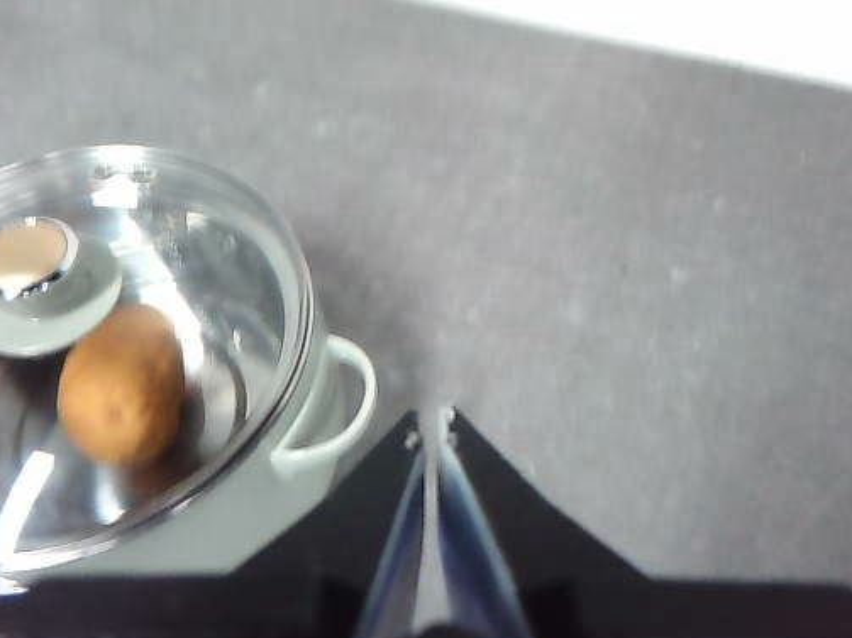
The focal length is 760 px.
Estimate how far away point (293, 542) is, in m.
0.09
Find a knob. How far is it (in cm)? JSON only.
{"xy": [34, 283], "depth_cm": 33.1}
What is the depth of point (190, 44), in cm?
77.0
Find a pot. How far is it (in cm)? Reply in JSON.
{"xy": [312, 439], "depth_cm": 37.6}
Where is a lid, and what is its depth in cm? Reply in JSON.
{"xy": [202, 242], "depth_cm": 45.7}
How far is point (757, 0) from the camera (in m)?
0.68
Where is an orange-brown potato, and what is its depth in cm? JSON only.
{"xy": [122, 383], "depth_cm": 40.2}
